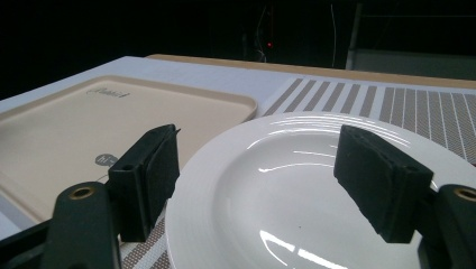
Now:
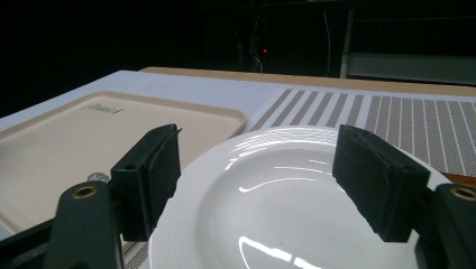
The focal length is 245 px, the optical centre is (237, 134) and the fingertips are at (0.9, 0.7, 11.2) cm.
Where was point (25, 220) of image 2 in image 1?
[33, 198]
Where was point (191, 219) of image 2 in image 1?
[207, 200]
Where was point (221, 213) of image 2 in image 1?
[237, 195]
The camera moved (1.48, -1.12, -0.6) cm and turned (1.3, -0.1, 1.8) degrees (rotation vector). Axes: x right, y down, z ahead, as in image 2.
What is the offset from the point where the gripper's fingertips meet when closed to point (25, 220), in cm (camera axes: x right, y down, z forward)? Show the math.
Match in image 1: (33, 198)
Lens distortion: small
Without the rotation = (33, 198) rotated by (-1.3, 0.1, -1.8) degrees = (35, 210)
Parallax in x = 35 - 25 = 10 px
Pixels from centre = 35 - 237 = -202 px
Depth = (focal length * move right - pixels from centre * move ahead) / parallax = (245 * 1.48 - (-202) * (-0.6)) / 10 = (362.6 - 121.2) / 10 = 241.4 / 10 = 24.1 cm
Right of the camera: about -21.1 cm
Down from the camera: about 8.6 cm
Offset = (right, down, depth) - fingertips = (-21.1, 8.6, 24.1) - (0.9, 0.7, 11.2) = (-22.0, 7.9, 12.9) cm
If I closed now, would that point be between the fingertips? no
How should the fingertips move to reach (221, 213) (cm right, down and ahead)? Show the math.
Match in image 1: (237, 195)
Lens distortion: small
Without the rotation = (237, 195) rotated by (-1.3, 0.1, -1.8) degrees = (239, 201)
Parallax in x = 239 - 221 = 18 px
Pixels from centre = 239 - 237 = 2 px
Depth = (focal length * move right - pixels from centre * move ahead) / parallax = (245 * 1.48 - 2 * (-0.6)) / 18 = (362.6 - (-1.2)) / 18 = 363.8 / 18 = 20.2 cm
Right of the camera = (x - centre x) * depth / focal length = (221 - 237) * 20.2 / 245 = -1.3 cm
Down from the camera = (y - centre y) * depth / focal length = (213 - 134) * 20.2 / 245 = 6.5 cm
Offset = (right, down, depth) - fingertips = (-1.3, 6.5, 20.2) - (0.9, 0.7, 11.2) = (-2.2, 5.8, 9.0) cm
If I closed now, would that point be between the fingertips? no
